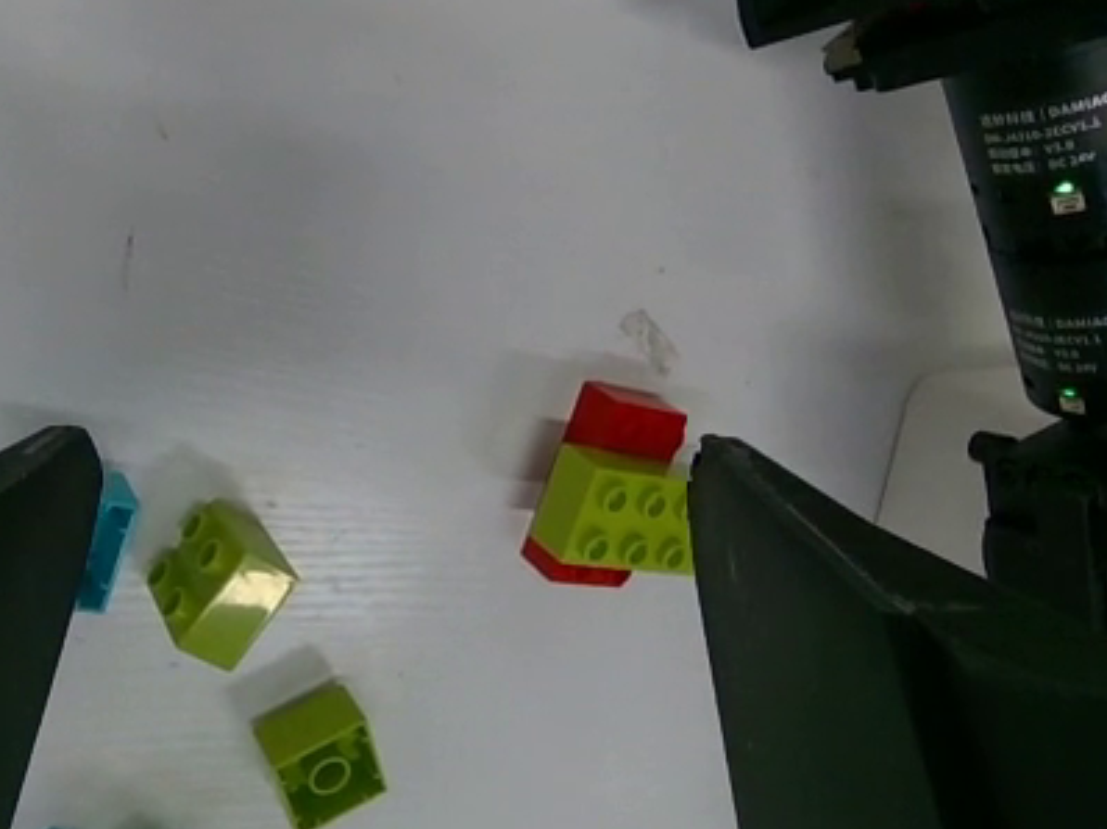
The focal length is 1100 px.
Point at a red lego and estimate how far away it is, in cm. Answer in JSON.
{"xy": [616, 421], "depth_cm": 34.3}
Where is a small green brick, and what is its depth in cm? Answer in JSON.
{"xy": [218, 588], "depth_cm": 28.2}
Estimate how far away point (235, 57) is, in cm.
27.2
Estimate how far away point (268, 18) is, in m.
0.272
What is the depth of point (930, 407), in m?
0.422
